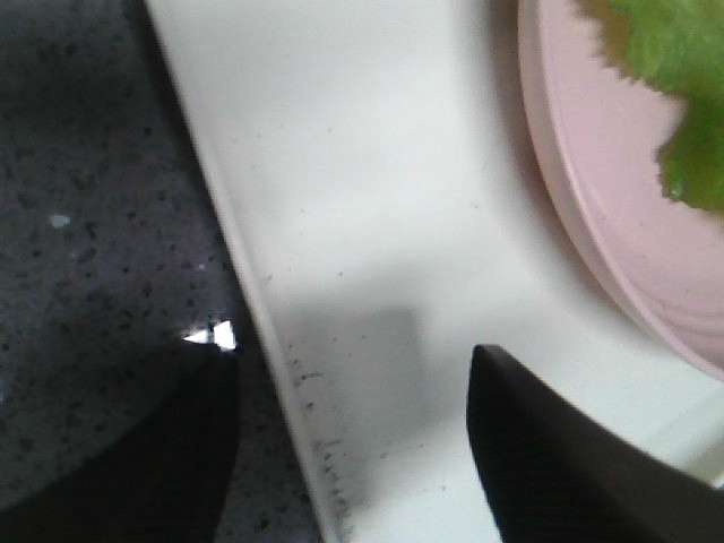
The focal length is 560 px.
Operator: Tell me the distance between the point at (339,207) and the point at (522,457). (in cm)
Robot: roughly 7.0 cm
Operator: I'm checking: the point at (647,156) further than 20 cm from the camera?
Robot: no
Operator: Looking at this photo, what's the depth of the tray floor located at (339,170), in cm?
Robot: roughly 13.5 cm
